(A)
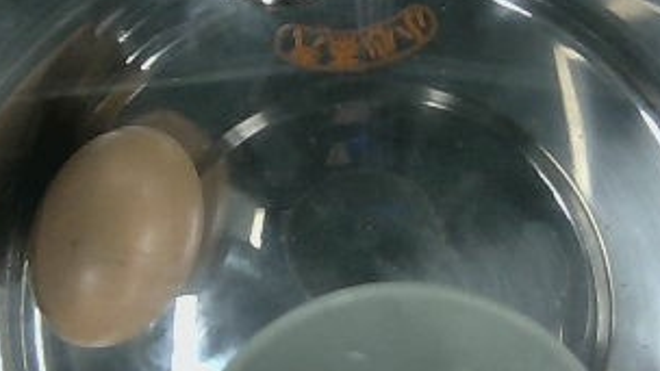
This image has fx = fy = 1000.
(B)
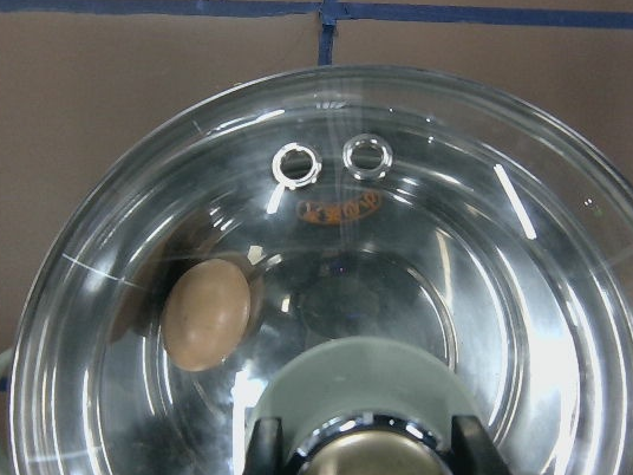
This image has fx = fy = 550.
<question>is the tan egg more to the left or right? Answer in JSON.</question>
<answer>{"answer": "left"}</answer>
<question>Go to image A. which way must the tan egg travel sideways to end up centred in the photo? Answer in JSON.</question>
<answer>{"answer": "right"}</answer>
